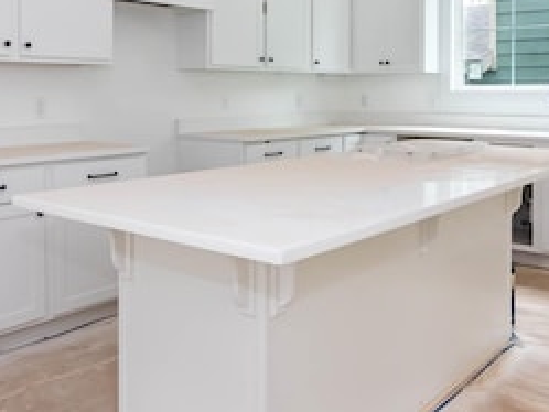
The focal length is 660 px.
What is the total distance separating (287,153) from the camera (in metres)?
4.35

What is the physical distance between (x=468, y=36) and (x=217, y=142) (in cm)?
231

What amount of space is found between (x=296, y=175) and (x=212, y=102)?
236 cm

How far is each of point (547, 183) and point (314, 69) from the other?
1827 millimetres

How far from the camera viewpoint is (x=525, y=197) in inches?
171

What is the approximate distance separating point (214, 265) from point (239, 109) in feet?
10.2

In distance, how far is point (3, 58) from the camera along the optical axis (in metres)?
3.02

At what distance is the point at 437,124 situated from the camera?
5149 millimetres

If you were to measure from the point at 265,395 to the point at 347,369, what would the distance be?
0.38 metres

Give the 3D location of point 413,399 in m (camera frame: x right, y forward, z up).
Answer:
(0.48, 2.40, -0.66)

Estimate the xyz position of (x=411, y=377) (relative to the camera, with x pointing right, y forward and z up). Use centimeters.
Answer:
(47, 238, -58)

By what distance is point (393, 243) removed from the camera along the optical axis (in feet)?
7.16

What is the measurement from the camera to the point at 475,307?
9.11 feet

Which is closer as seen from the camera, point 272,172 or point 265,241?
point 265,241

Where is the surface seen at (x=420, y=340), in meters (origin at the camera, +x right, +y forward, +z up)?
(0.51, 2.40, -0.46)

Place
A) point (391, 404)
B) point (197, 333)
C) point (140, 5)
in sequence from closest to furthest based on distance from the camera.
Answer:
point (197, 333), point (391, 404), point (140, 5)

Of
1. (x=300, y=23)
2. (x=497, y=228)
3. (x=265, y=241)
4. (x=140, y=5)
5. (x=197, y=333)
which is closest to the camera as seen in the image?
(x=265, y=241)

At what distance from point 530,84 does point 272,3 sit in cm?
200

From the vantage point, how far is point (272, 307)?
1.69 metres

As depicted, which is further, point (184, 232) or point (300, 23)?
point (300, 23)

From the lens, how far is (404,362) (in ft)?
7.63

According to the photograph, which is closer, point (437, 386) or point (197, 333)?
point (197, 333)

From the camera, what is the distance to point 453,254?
2570 millimetres
